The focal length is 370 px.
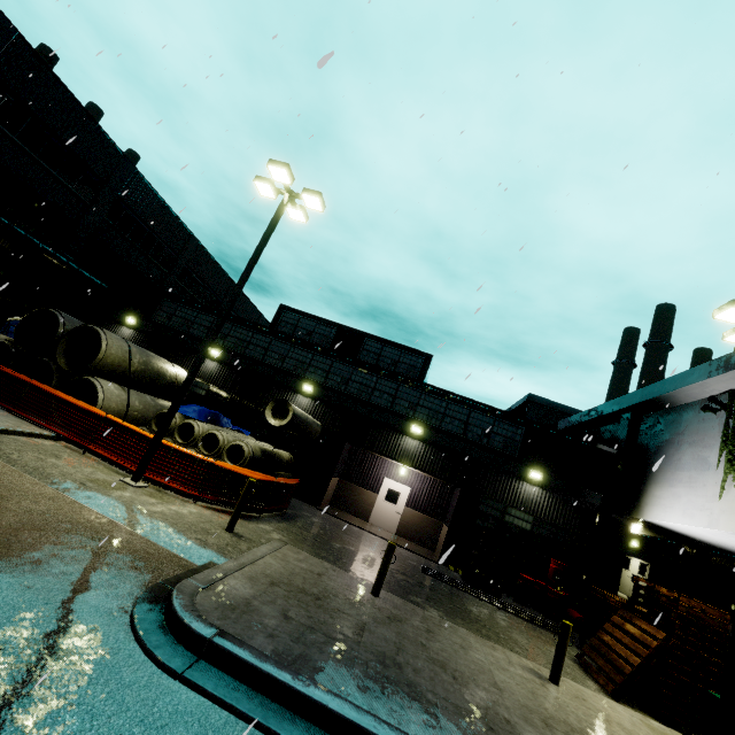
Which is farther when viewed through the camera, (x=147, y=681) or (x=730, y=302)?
(x=730, y=302)

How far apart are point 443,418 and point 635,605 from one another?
9857 millimetres

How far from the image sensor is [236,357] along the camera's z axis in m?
20.9

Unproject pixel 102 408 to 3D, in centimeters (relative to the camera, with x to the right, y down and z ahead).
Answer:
(-939, 145, 1303)

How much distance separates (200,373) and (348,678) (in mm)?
18772

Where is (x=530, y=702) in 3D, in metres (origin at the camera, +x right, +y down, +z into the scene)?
(2.82, 5.81, 6.38)

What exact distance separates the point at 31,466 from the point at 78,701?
6975 millimetres

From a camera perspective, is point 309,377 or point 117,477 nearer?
point 117,477

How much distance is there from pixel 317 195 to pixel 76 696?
11.9 metres

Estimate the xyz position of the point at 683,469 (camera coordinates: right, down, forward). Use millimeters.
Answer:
(12208, 3922, 14180)

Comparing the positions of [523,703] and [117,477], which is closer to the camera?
[523,703]

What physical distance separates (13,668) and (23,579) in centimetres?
164

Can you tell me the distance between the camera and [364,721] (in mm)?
4156

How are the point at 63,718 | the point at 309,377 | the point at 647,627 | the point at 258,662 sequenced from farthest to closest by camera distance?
the point at 309,377 > the point at 647,627 > the point at 258,662 > the point at 63,718

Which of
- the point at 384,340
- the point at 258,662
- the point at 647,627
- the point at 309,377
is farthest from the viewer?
the point at 384,340

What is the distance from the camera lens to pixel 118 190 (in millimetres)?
24469

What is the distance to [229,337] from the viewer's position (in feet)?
70.4

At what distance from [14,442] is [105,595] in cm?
689

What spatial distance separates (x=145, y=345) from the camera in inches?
855

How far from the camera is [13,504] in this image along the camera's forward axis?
6.39 metres

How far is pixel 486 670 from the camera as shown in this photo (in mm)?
6953

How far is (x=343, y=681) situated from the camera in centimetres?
478

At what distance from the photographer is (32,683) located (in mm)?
3330
